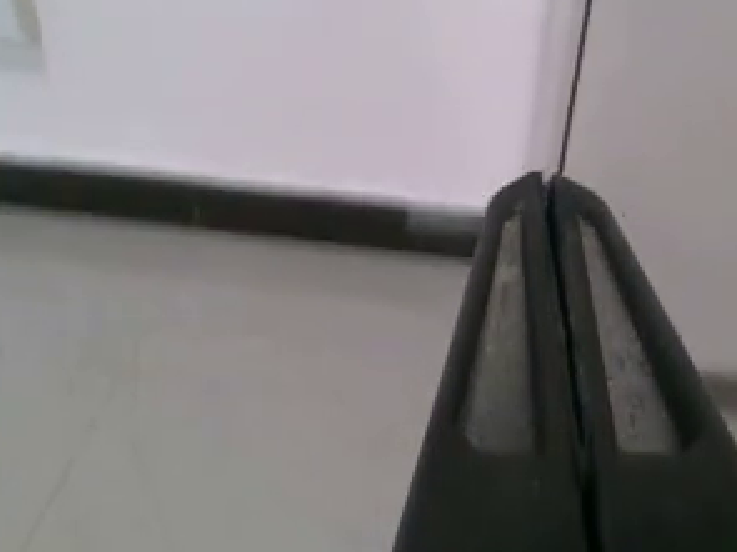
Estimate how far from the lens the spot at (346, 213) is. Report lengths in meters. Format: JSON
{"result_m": 0.845}
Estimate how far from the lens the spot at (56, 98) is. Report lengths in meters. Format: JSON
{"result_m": 0.823}
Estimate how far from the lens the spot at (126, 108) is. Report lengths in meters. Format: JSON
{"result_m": 0.817}
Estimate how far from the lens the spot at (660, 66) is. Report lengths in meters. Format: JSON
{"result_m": 0.449}
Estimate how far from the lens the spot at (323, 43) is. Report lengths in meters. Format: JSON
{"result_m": 0.740}
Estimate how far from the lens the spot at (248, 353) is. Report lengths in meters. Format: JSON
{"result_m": 0.777}
